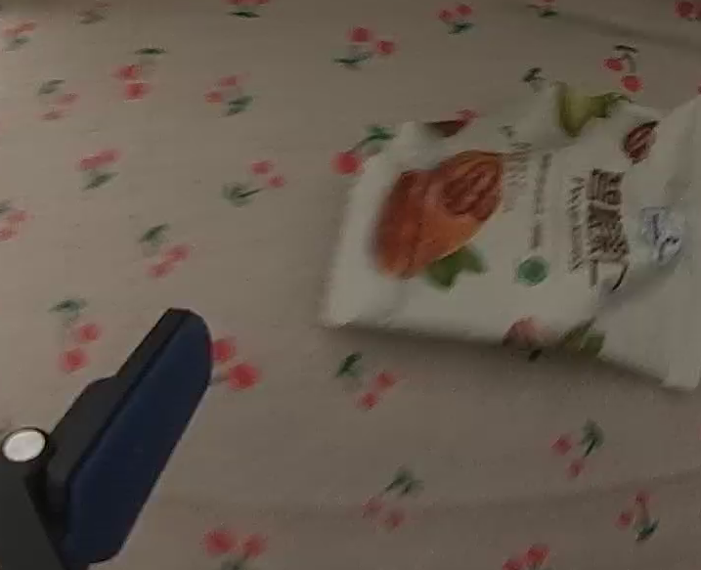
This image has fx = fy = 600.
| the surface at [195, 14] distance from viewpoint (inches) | 6.8 |
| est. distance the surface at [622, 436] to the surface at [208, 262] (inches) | 4.4 |
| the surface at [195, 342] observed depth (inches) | 4.2 |
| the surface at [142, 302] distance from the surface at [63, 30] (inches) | 3.9 |
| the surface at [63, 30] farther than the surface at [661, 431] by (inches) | 1.5 |
